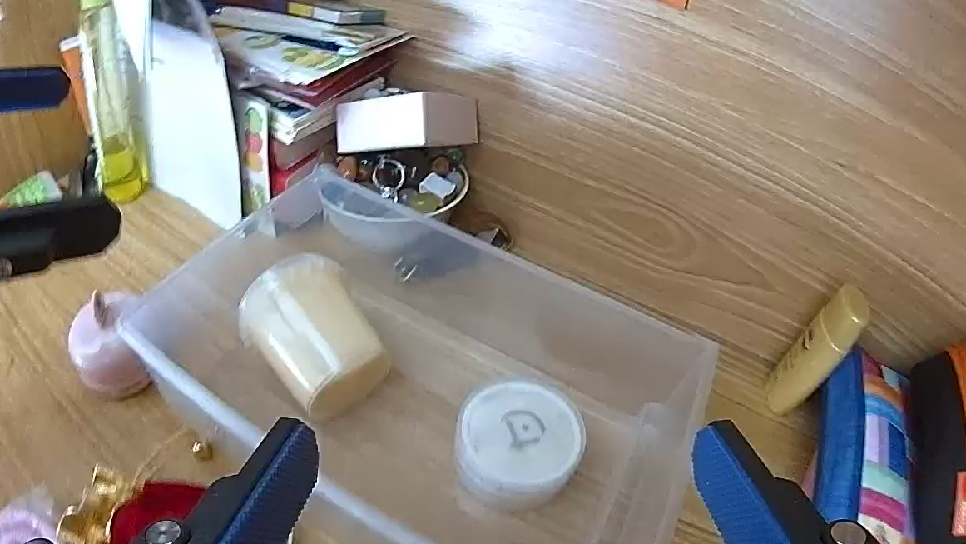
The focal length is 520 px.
Q: Can the hand, opened 100mm, get around the round white lidded jar?
[A] Yes
[B] No
A: [A]
Q: Now find how far the blue patchwork pencil case at column 865, row 454 is from the yellow tube at column 819, row 350.
[A] 77mm
[B] 11mm
[C] 40mm
[D] 21mm
A: [A]
Q: Do you think the tall yellow-green spray bottle or the blue patchwork pencil case is closer to the camera?
[A] the blue patchwork pencil case
[B] the tall yellow-green spray bottle
A: [A]
Q: Distance from camera: which is greater, the round white lidded jar or the yellow tube?
[A] the round white lidded jar
[B] the yellow tube
A: [B]
